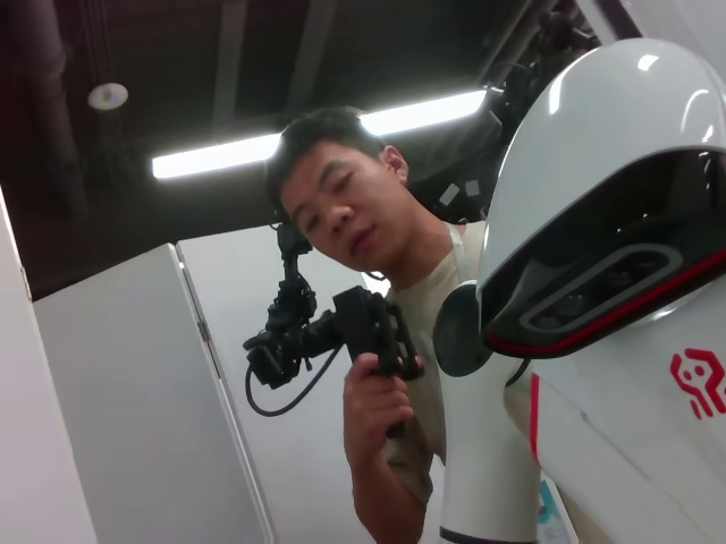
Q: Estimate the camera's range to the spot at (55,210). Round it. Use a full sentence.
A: The distance from the camera to the spot at (55,210) is 4.3 metres.
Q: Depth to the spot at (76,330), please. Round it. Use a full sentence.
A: The spot at (76,330) appears at a camera distance of 1.4 metres.
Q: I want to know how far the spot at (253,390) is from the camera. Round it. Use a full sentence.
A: The image puts the spot at (253,390) at a depth of 1.3 metres.
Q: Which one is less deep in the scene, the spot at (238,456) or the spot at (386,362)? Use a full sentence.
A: Measured from the camera, the closer of the spot at (238,456) and the spot at (386,362) is the spot at (386,362).
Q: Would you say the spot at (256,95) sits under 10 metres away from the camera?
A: yes
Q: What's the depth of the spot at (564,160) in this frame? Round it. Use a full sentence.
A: The range from the camera to the spot at (564,160) is 0.3 metres.
